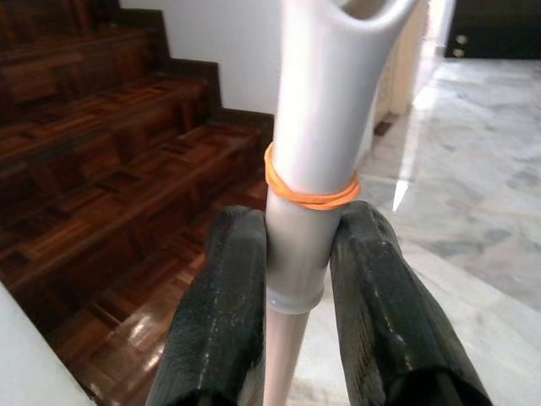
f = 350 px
The actual distance between the point at (136, 289) and the point at (224, 202) is close to 38.8 cm.
Of the point at (132, 207) and the point at (224, 202), the more distant from the viewpoint is the point at (224, 202).
The point at (325, 230) sits 8.4 cm from the camera.
